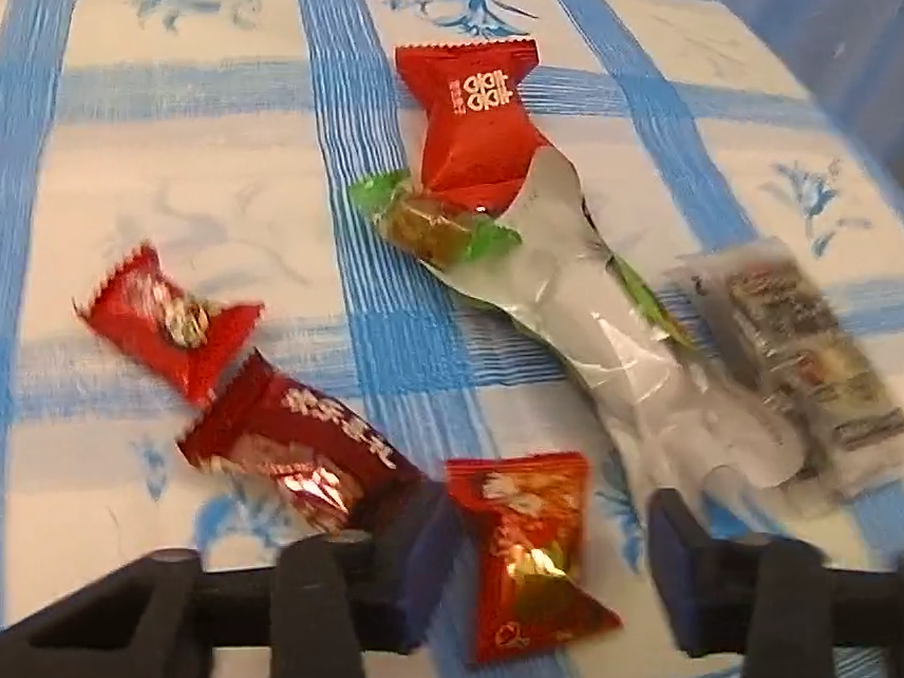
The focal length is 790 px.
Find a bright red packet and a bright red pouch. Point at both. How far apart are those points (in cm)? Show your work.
Bright red packet: at (186, 338), depth ≈ 16.5 cm
Bright red pouch: at (526, 501), depth ≈ 15.3 cm
Offset across the image ≈ 8.4 cm
Depth offset = 16.5 − 15.3 = 1.2 cm
Straight-line distance = √(offset across the image² + depth offset²) = √(8.4² + 1.2²) = 8.5 cm
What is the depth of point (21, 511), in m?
0.138
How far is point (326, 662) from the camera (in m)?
0.070
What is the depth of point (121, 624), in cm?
7.9
